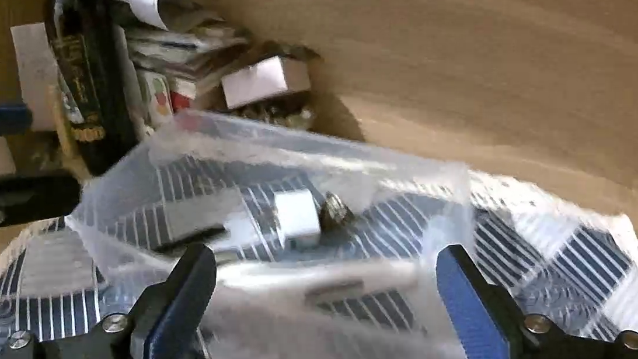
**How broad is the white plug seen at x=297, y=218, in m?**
around 0.032 meters

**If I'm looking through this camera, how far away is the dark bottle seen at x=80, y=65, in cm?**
around 27.3 centimeters

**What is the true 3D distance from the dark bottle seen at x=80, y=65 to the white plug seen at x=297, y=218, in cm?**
around 24.8 centimeters

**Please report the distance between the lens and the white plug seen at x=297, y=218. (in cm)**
around 27.0 centimeters

